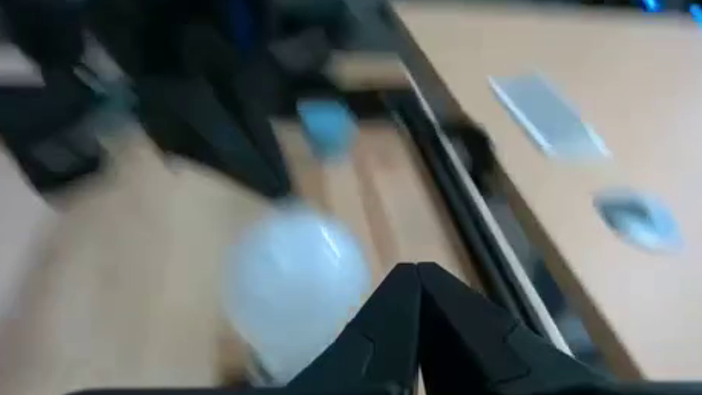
Input: In the actual world, the point at (442, 293) is how far from the point at (71, 146), in inches? A rough figure will do. Don't use digits.
Output: Eight inches.
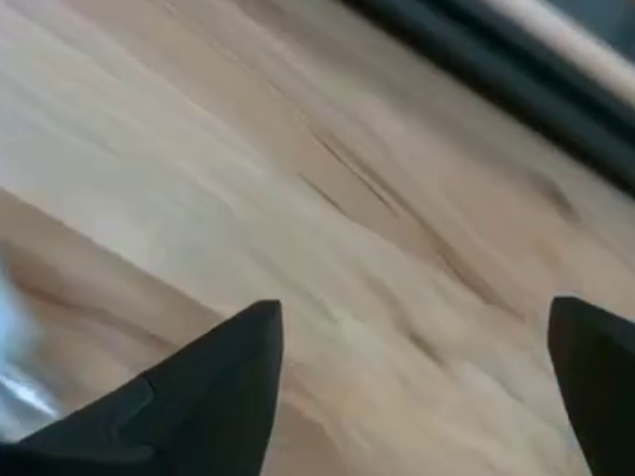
Input: In the actual world, the point at (628, 114) is how far from the point at (109, 8), in inches? A rough figure will do. Don't use digits.
Output: Six inches.
